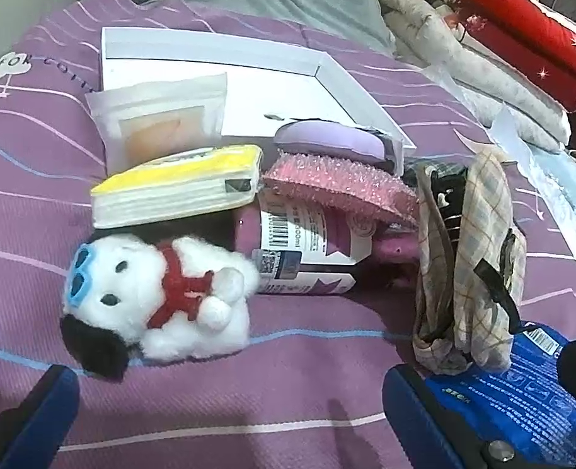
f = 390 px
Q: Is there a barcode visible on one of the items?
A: Yes, a barcode can be seen on an item near the middle.
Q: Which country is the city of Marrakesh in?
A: Morocco
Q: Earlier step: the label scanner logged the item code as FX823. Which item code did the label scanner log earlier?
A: It was FX823.
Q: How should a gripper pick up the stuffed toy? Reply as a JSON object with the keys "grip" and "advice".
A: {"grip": "gentle", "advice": "Close the jaws around the middle of the body, since it is soft and will squash a little."}
Q: How far from the camera would you say the plaid pouch @ (467, 249) is? Roughly is fine.
A: Estimated at 135 millimetres.
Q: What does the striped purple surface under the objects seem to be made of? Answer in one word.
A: Fabric
